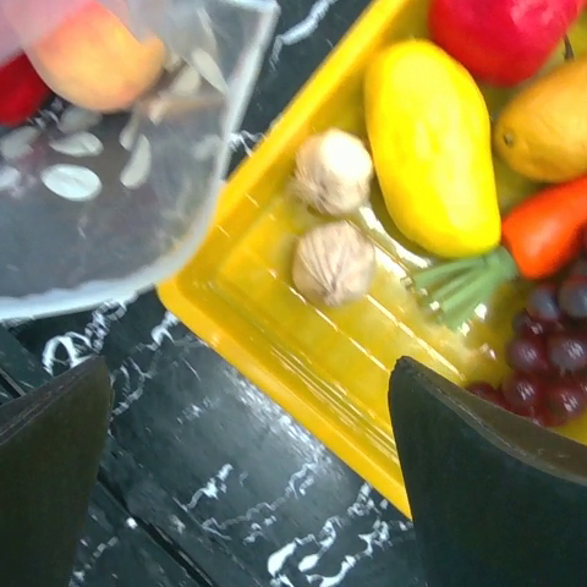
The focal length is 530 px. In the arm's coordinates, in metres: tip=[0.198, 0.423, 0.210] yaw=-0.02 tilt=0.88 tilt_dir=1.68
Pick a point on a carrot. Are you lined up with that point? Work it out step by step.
Carrot: pixel (544, 225)
Where the gripper would land, going straight down: (283, 324)
Error right in the picture ≈ 0.144 m
Error up in the picture ≈ 0.056 m
Picture right, in the arm's axes = (cos(yaw), sin(yaw)) = (cos(-0.02), sin(-0.02)) = (1.000, -0.020)
Picture up, in the arm's axes = (-sin(yaw), cos(yaw)) = (0.020, 1.000)
Move = error right × picture right + error up × picture up = 0.144 × (1.000, -0.020) + 0.056 × (0.020, 1.000) = (0.145, 0.053) m
New position = tip + move = (0.198, 0.423) + (0.145, 0.053) = (0.343, 0.476) m
Length of the move = √(0.145² + 0.053²) = 0.154 m
Lined up (within 0.02 m)? 0.154 ≥ 0.02, so no
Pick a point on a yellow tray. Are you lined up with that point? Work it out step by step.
Yellow tray: pixel (313, 354)
Where the gripper would land, going straight down: (283, 324)
Error right in the picture ≈ 0.019 m
Error up in the picture ≈ -0.019 m
Picture right, in the arm's axes = (cos(yaw), sin(yaw)) = (cos(-0.02), sin(-0.02)) = (1.000, -0.020)
Picture up, in the arm's axes = (-sin(yaw), cos(yaw)) = (0.020, 1.000)
Move = error right × picture right + error up × picture up = 0.019 × (1.000, -0.020) + (-0.019) × (0.020, 1.000) = (0.019, -0.019) m
New position = tip + move = (0.198, 0.423) + (0.019, -0.019) = (0.217, 0.404) m
Length of the move = √(0.019² + (-0.019)²) = 0.027 m
Lined up (within 0.02 m)? 0.027 ≥ 0.02, so no
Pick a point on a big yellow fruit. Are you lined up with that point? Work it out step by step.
Big yellow fruit: pixel (428, 133)
Where the gripper would land, going straight down: (283, 324)
Error right in the picture ≈ 0.081 m
Error up in the picture ≈ 0.102 m
Picture right, in the arm's axes = (cos(yaw), sin(yaw)) = (cos(-0.02), sin(-0.02)) = (1.000, -0.020)
Picture up, in the arm's axes = (-sin(yaw), cos(yaw)) = (0.020, 1.000)
Move = error right × picture right + error up × picture up = 0.081 × (1.000, -0.020) + 0.102 × (0.020, 1.000) = (0.083, 0.100) m
New position = tip + move = (0.198, 0.423) + (0.083, 0.100) = (0.281, 0.523) m
Length of the move = √(0.083² + 0.100²) = 0.130 m
Lined up (within 0.02 m)? 0.130 ≥ 0.02, so no
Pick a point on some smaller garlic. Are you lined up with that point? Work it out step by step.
Smaller garlic: pixel (335, 253)
Where the gripper would land, going straight down: (283, 324)
Error right in the picture ≈ 0.033 m
Error up in the picture ≈ 0.042 m
Picture right, in the arm's axes = (cos(yaw), sin(yaw)) = (cos(-0.02), sin(-0.02)) = (1.000, -0.020)
Picture up, in the arm's axes = (-sin(yaw), cos(yaw)) = (0.020, 1.000)
Move = error right × picture right + error up × picture up = 0.033 × (1.000, -0.020) + 0.042 × (0.020, 1.000) = (0.034, 0.041) m
New position = tip + move = (0.198, 0.423) + (0.034, 0.041) = (0.232, 0.464) m
Length of the move = √(0.034² + 0.041²) = 0.053 m
Lined up (within 0.02 m)? 0.053 ≥ 0.02, so no
